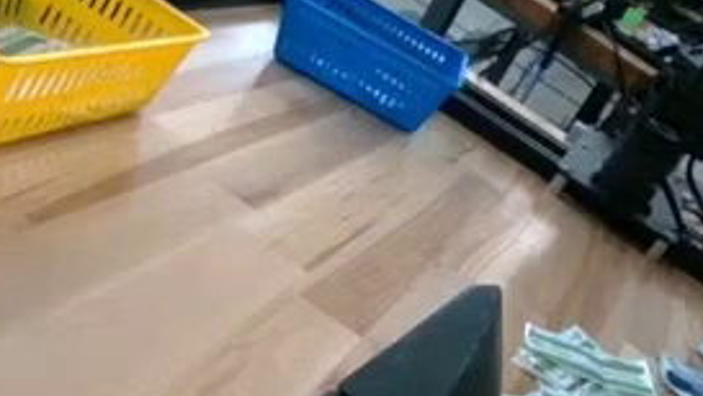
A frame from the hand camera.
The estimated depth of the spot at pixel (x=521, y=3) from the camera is 163.2 centimeters.
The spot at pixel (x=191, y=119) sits 53.2 centimeters from the camera.
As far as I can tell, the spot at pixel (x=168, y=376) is 34.4 centimeters from the camera.
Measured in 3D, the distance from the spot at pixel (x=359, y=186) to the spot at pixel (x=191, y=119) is 10.9 centimeters.
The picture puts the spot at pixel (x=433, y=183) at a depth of 61.8 centimeters.
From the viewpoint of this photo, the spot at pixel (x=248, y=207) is 47.6 centimeters away.
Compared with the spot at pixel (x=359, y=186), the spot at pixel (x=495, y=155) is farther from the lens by 17.5 centimeters.
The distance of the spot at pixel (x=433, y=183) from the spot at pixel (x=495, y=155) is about 13.5 centimeters.
